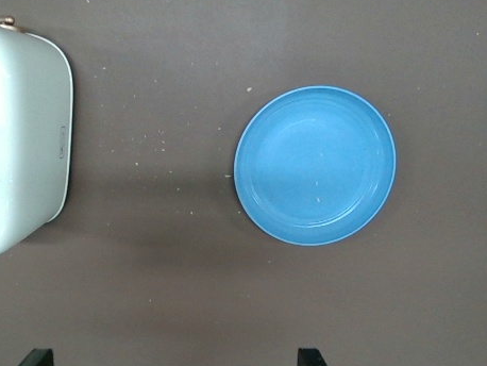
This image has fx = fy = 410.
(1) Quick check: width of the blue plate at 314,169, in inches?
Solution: 7.8 inches
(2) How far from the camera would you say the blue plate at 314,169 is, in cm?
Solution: 52.2 centimetres
